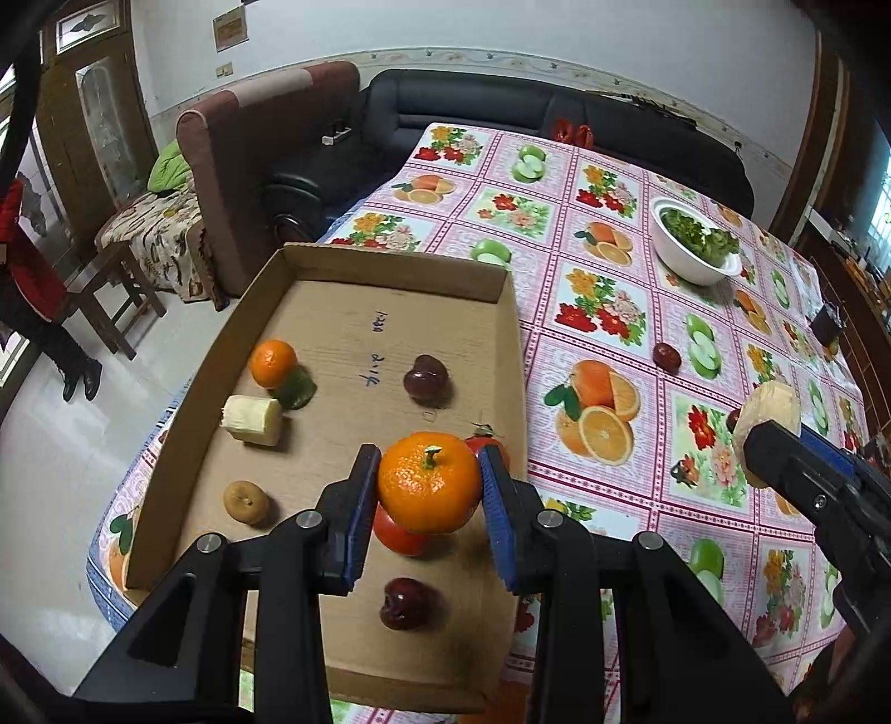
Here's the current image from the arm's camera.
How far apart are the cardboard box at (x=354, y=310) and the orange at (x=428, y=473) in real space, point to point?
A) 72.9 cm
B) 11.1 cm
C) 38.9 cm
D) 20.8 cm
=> D)
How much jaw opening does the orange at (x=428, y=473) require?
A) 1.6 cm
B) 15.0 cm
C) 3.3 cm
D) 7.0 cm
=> C)
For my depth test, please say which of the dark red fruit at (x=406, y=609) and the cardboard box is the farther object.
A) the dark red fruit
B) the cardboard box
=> B)
